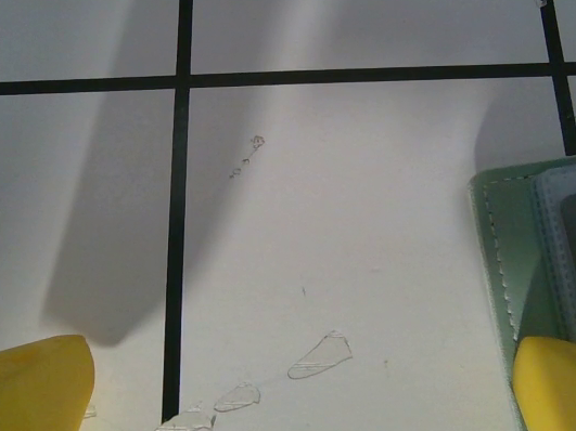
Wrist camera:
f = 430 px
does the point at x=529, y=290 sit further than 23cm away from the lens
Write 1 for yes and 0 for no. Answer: 0
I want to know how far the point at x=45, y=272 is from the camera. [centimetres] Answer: 11cm
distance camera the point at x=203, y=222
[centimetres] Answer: 11cm
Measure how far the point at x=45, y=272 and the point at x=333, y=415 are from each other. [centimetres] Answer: 8cm
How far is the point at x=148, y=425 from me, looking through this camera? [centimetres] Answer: 10cm
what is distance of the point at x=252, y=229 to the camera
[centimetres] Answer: 11cm
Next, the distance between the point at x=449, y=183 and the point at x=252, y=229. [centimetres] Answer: 5cm
